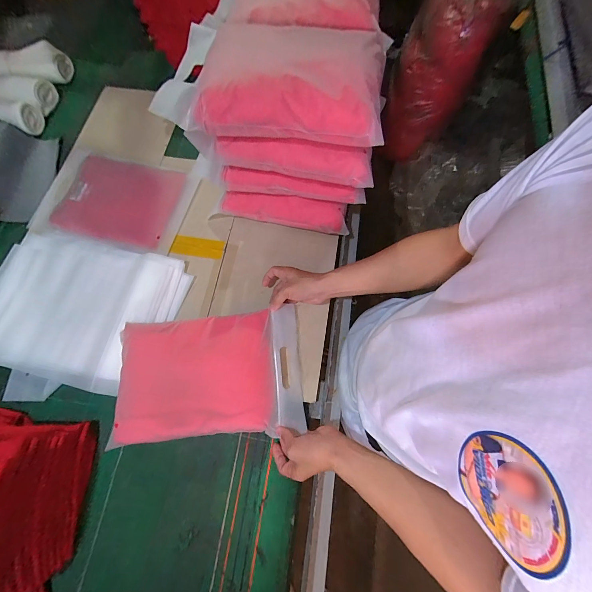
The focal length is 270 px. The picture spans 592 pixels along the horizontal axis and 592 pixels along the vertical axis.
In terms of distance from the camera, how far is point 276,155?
18.02 inches

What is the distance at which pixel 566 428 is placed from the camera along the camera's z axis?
0.16m

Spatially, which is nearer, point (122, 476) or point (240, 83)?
point (240, 83)

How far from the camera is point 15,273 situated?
2.028 ft

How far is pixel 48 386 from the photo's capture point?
1.818 feet

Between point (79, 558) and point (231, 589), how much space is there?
27.1 centimetres

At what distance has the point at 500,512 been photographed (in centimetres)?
18.6

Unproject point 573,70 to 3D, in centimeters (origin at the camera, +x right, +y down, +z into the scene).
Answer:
(78.5, -64.0, 76.1)

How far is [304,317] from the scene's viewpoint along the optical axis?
55.5 centimetres

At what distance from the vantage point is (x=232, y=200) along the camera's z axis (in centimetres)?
59.4

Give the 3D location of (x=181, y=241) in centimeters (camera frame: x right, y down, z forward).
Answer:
(-26.8, -12.7, 63.1)

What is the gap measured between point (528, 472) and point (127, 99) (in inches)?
43.31

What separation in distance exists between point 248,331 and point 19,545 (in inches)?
17.58

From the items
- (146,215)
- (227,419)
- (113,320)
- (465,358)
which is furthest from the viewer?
(146,215)

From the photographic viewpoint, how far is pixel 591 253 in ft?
0.56

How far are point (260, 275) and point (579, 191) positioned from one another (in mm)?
510

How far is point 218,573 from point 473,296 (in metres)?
0.59

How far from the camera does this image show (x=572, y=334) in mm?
174

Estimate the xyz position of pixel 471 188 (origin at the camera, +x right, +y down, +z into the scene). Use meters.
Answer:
(0.989, -0.608, 1.517)

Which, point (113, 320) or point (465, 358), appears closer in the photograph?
point (465, 358)

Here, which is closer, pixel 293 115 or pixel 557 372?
pixel 557 372

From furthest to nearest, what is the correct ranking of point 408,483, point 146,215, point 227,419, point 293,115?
point 146,215, point 227,419, point 293,115, point 408,483

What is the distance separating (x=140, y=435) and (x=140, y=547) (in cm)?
19.7
